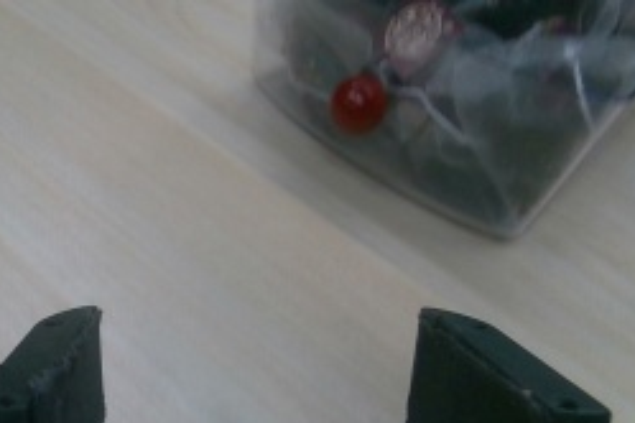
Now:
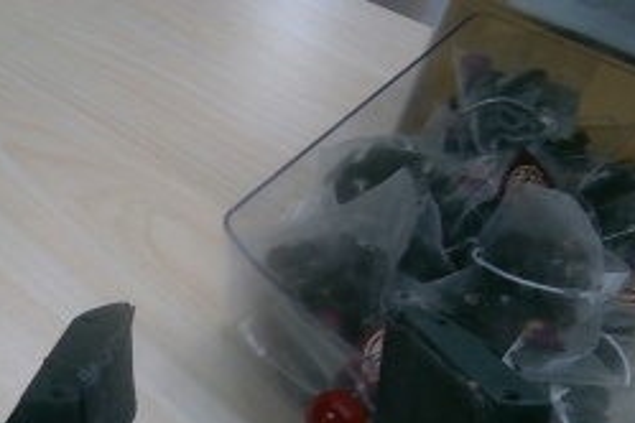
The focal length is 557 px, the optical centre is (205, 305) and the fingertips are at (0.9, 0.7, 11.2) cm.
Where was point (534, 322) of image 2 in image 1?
[554, 17]
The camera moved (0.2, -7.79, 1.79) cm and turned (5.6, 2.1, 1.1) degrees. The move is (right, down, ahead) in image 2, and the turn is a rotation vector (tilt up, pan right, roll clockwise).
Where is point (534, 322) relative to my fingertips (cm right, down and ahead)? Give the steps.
In image 1: (554, 17)
Lens distortion: small
Corrected for the turn = (554, 17) rotated by (-5.6, -2.1, -1.1) degrees = (507, 82)
Disparity in y = 82 - 322 = -240 px
Pixels from centre = 82 - 305 = -223 px
Depth = (focal length × move down - pixels from centre × move ahead) / disparity = (557 × (-7.79) - (-223) × 1.79) / (-240) = (-4339.03 - (-399.17)) / (-240) = -3939.86 / (-240) = 16.4 cm
Right of the camera = (x - centre x) × depth / focal length = (534 - 205) × 16.4 / 557 = 9.7 cm
Down from the camera = (y - centre y) × depth / focal length = (322 - 305) × 16.4 / 557 = 0.5 cm
Offset = (right, down, depth) - fingertips = (9.7, 0.5, 16.4) - (0.9, 0.7, 11.2) = (8.8, -0.2, 5.2) cm
Between the fingers? no
